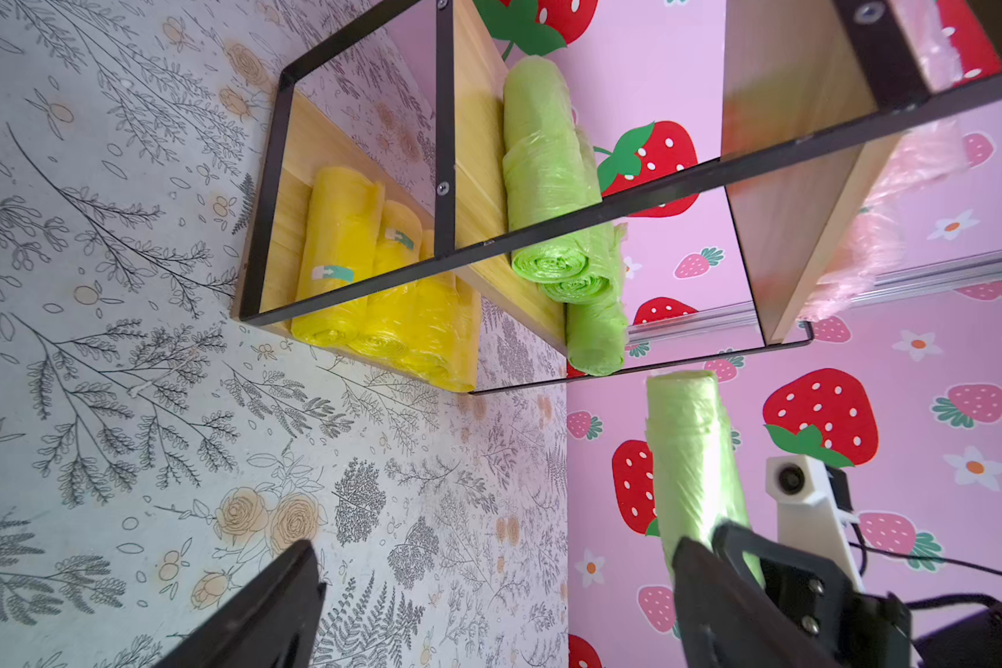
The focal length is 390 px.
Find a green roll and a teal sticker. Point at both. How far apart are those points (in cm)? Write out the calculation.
Green roll: pixel (697, 487), depth ≈ 22.9 cm
Teal sticker: pixel (325, 271), depth ≈ 27.4 cm
Offset across the image ≈ 27.0 cm
Depth offset = 27.4 − 22.9 = 4.5 cm
Distance = √(offset across the image² + depth offset²) = √(27.0² + 4.5²) = 27.4 cm
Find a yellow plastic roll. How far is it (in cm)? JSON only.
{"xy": [344, 208], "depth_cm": 29.4}
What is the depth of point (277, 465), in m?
0.269
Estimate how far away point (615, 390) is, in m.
0.906
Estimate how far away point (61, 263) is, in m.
0.192
